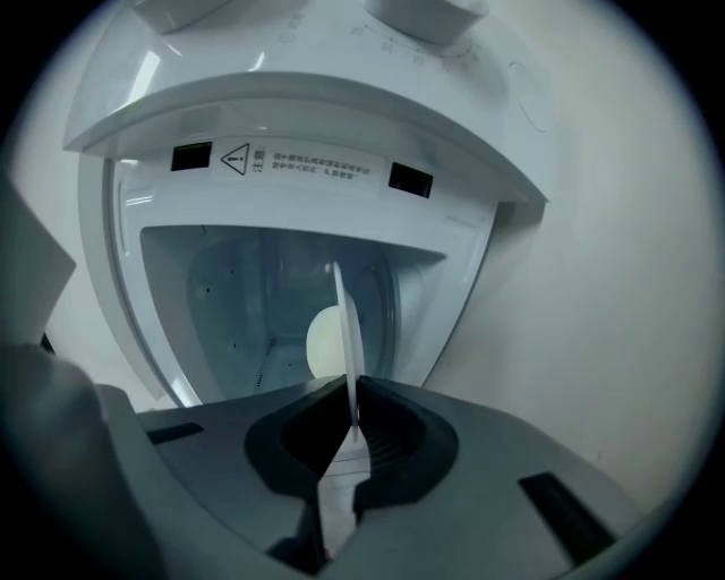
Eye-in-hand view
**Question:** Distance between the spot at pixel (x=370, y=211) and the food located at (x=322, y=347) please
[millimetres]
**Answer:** Approximately 112 mm

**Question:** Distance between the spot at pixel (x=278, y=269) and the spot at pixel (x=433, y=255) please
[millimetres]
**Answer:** Approximately 280 mm

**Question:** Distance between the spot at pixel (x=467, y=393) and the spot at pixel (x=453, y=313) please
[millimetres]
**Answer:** Approximately 77 mm

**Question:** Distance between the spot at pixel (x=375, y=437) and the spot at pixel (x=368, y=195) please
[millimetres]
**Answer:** Approximately 131 mm

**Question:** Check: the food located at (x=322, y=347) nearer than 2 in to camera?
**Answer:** No

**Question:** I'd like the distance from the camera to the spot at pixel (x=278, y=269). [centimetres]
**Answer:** Approximately 29.9 cm

